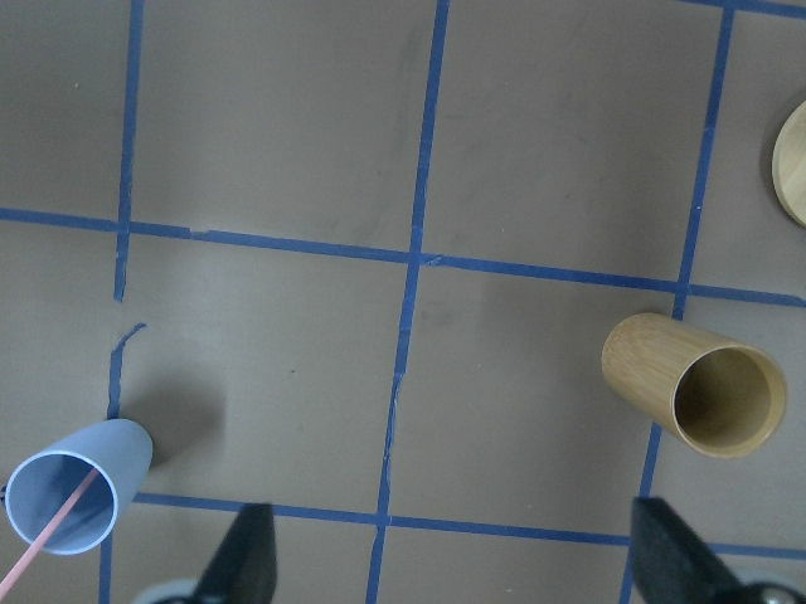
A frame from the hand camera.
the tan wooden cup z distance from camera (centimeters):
47.8
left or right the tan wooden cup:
right
